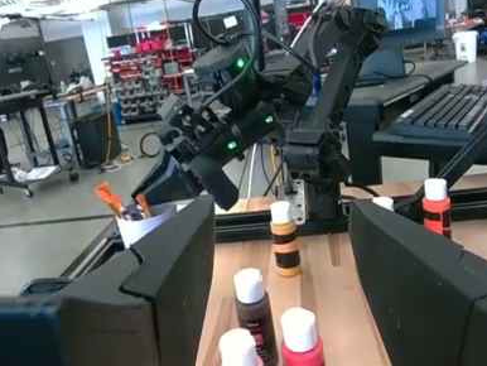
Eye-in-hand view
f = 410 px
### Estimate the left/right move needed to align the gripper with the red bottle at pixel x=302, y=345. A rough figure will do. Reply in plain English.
Roughly 3 centimeters right for the red bottle at pixel x=302, y=345.

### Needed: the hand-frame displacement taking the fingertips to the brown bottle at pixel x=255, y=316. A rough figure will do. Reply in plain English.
The move is 0 centimeters left, 23 centimeters down and 21 centimeters forward.

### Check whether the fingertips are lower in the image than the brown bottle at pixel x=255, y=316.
No.

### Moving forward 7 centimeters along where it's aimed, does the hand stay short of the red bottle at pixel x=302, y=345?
Yes.

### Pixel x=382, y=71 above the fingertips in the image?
Yes.

